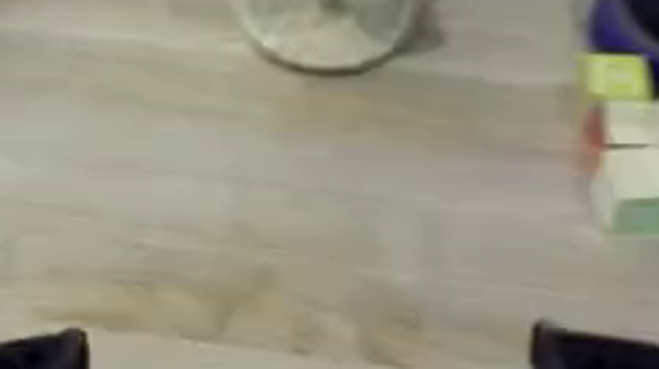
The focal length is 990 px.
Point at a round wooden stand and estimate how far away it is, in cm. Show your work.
Pixel: (324, 39)
Opposite edges: (240, 13), (416, 13)
Size in pixels = 416 - 240 = 176 px
Actual size ≈ 10.0 cm
Depth = focal length · actual size / size in pixels = 990 · 10.0 / 176 = 56.2 cm
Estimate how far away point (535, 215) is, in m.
0.49
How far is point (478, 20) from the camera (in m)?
0.57
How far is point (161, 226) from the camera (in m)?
0.49
